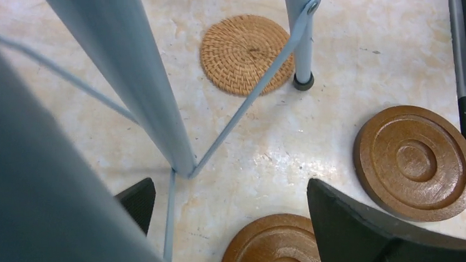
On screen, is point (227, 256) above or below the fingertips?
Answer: In the picture, point (227, 256) is below the fingertips.
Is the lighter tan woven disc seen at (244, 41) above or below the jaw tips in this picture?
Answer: The lighter tan woven disc seen at (244, 41) appears above the jaw tips in the picture.
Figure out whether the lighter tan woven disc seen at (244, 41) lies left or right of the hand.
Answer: Right.
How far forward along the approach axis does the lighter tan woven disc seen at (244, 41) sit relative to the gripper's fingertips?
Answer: About 187 millimetres along the axis.
